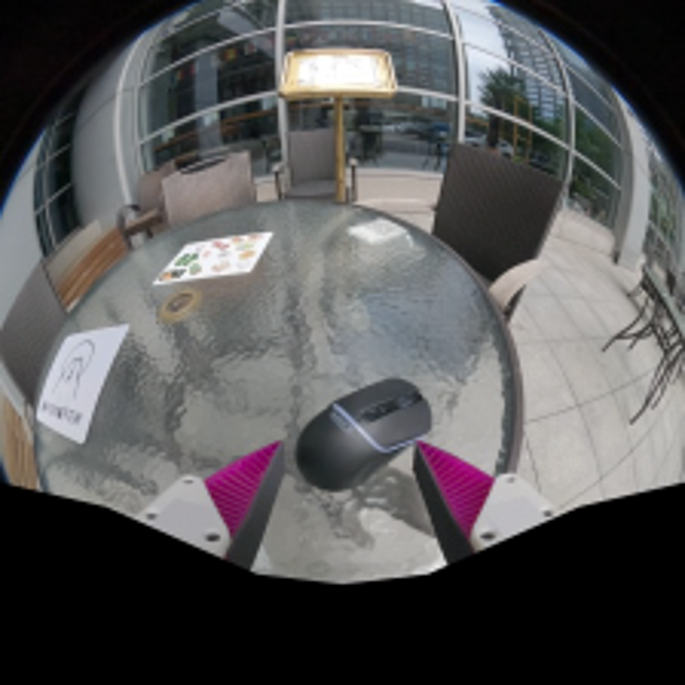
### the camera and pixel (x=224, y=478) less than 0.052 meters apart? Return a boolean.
False

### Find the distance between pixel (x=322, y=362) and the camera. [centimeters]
Its depth is about 27.1 centimeters.

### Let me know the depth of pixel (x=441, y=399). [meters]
Approximately 0.237 meters.

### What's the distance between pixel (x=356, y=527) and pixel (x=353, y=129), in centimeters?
That's roughly 303.8 centimeters.

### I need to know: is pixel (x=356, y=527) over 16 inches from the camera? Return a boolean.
False

